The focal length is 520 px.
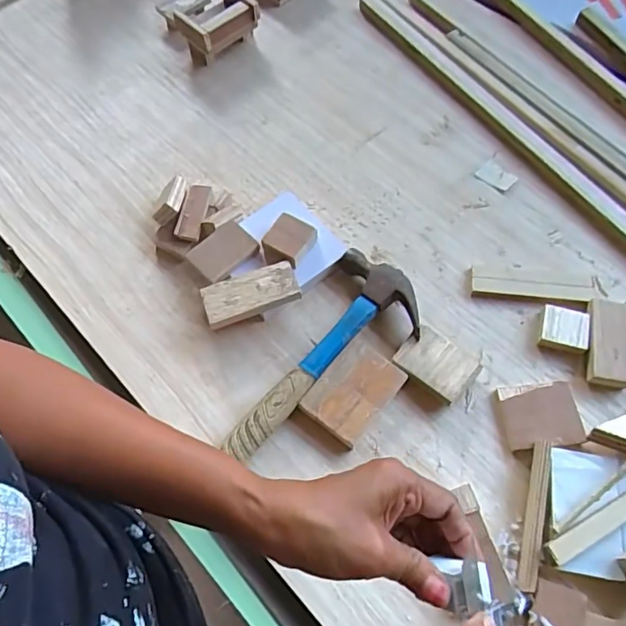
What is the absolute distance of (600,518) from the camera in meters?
0.39

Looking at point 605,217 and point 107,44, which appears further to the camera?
point 107,44

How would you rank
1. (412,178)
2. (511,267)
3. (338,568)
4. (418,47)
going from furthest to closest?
(418,47)
(412,178)
(511,267)
(338,568)

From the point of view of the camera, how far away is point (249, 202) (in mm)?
579

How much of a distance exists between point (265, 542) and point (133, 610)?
0.232ft

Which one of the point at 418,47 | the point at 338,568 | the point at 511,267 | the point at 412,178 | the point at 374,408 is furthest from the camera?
the point at 418,47

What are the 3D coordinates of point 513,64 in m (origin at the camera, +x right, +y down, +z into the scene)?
(0.252, -0.312, 0.647)

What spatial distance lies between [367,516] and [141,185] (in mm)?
463

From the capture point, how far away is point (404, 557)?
268 mm

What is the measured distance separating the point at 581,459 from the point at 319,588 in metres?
0.24

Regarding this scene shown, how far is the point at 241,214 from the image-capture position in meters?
0.54

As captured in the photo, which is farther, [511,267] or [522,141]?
[522,141]

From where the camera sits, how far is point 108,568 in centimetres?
25.8

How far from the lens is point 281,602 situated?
41.0cm

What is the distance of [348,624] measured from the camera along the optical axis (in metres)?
0.39

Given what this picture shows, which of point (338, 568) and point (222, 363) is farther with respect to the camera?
point (222, 363)

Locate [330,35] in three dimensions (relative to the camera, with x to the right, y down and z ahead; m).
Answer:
(0.023, -0.374, 0.696)

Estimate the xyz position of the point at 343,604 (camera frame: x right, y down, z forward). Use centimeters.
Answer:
(2.3, 22.4, 39.7)

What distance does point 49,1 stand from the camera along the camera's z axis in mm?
730

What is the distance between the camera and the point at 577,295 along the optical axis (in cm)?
50.0

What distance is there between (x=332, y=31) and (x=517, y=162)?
0.32 m

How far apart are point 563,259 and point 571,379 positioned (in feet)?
0.42
